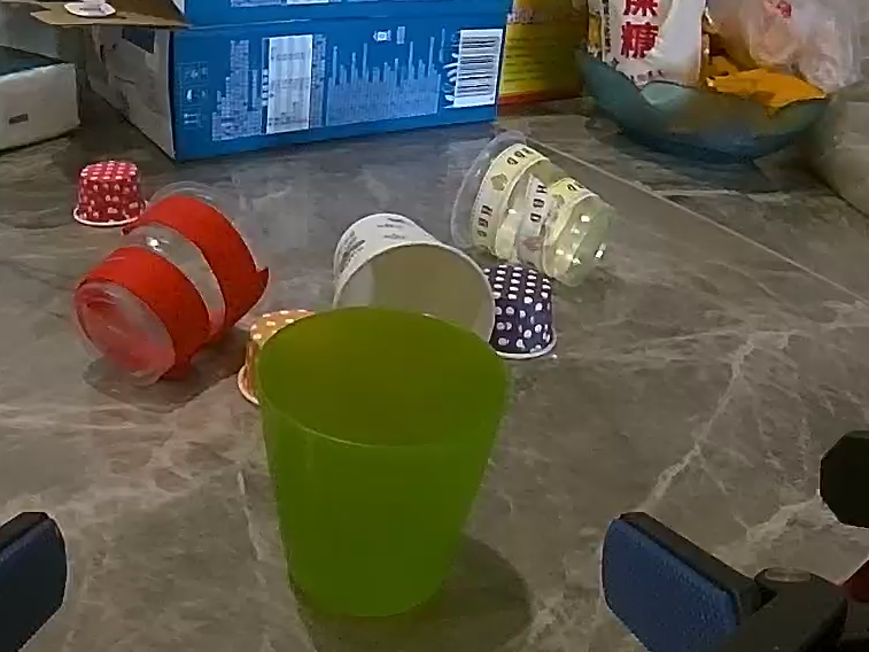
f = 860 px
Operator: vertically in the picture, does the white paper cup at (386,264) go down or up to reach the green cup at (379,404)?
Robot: Down.
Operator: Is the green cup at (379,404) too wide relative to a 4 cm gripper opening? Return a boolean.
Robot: True
